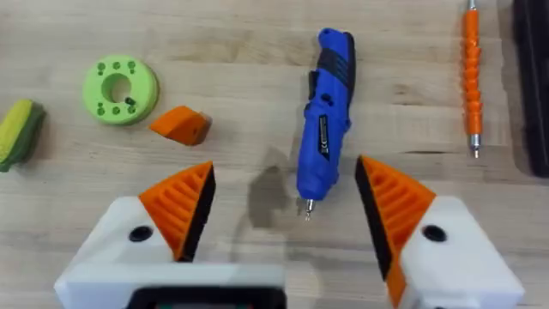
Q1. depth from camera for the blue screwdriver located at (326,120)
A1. roughly 35.2 centimetres

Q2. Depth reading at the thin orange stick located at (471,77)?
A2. roughly 38.3 centimetres

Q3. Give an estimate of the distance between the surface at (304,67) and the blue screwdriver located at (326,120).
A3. roughly 9.2 centimetres

